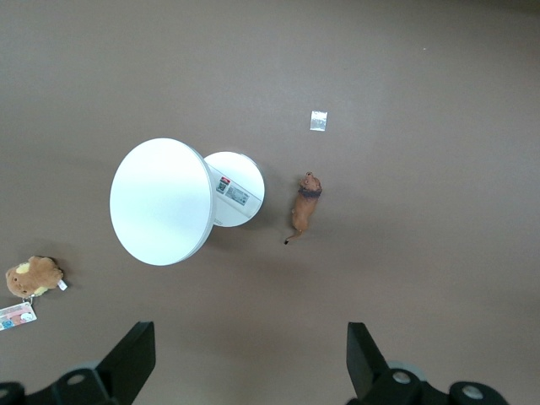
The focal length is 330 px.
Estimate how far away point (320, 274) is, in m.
0.56
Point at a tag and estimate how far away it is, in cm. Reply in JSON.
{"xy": [15, 315], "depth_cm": 57.9}
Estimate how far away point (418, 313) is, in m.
0.57
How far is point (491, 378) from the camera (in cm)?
59.2
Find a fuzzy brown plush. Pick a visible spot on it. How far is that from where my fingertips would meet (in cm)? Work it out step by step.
Where the fingertips would meet: pixel (252, 329), depth ≈ 16.4 cm
Fuzzy brown plush: pixel (36, 276), depth ≈ 54.1 cm
Ahead = object depth - fingertip depth = 54.1 - 16.4 = 37.7 cm
Right of the fingertips ≈ -38.4 cm
Down from the fingertips ≈ 5.5 cm
Distance = sqrt(ahead^2 + right^2 + down^2) = sqrt(37.7^2 + (-38.4)^2 + 5.5^2) = 54.1 cm
